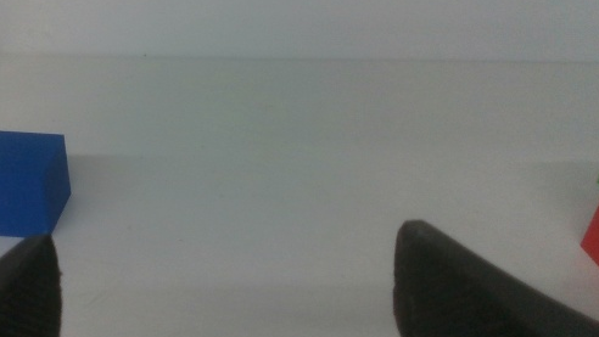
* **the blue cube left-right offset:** 5 in to the left
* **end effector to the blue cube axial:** 8 in
